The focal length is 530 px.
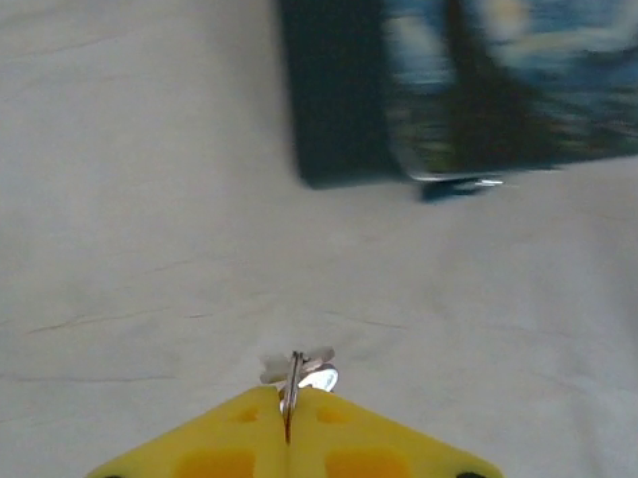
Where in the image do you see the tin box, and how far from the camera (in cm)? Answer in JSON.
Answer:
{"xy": [481, 28], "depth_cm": 19.6}

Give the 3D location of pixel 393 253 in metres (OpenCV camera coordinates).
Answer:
(0.037, 0.007, 0.270)

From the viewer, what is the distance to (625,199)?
0.39 m

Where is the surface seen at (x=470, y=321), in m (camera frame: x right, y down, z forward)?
(0.083, 0.045, 0.299)

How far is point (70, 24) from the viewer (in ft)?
0.61

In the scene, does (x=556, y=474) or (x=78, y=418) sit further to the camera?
(x=556, y=474)

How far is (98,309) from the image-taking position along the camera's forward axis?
19.2 cm

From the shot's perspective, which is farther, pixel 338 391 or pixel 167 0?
pixel 338 391

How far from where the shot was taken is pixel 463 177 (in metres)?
0.19

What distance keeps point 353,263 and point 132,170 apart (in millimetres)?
111

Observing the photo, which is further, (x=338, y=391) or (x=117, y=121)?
(x=338, y=391)

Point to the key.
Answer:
(295, 376)

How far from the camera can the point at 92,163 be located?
19.1cm

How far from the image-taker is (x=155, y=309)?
0.20 metres

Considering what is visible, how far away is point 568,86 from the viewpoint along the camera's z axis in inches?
8.85

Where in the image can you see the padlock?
(462, 183)

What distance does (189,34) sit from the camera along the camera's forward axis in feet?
0.69

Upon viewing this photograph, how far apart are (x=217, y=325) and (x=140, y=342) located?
32 mm

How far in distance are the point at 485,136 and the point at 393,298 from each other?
0.10 m

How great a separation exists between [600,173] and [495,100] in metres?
0.21
